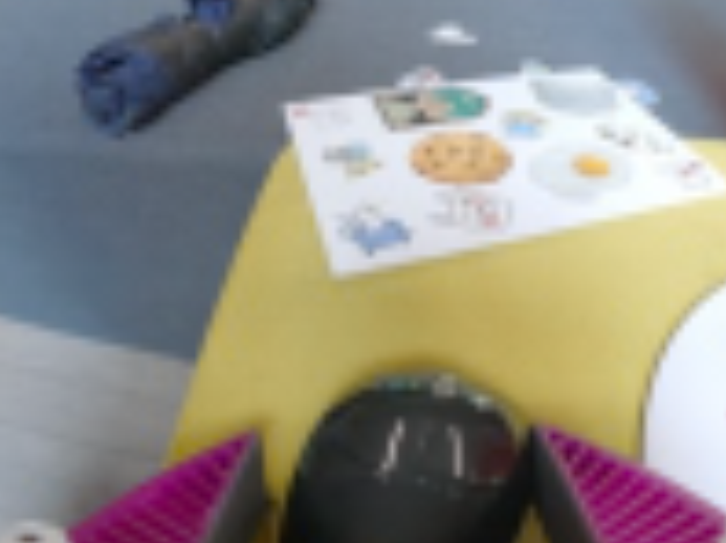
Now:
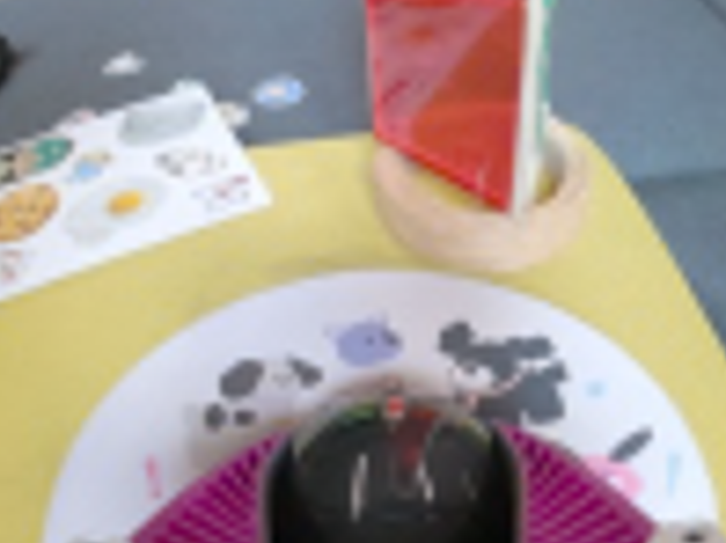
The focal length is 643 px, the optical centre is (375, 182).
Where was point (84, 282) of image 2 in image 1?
[583, 239]
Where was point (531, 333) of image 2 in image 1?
out of view
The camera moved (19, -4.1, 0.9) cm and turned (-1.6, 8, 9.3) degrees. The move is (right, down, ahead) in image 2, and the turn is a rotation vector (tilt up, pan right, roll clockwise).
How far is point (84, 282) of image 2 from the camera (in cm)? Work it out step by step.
Same point in image 1: (583, 239)
Lens distortion: too large to triangulate
Depth ≈ 27.5 cm
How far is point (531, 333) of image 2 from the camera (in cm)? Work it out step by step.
Same point in image 1: out of view, so can't triangulate
Depth ≈ 23.8 cm
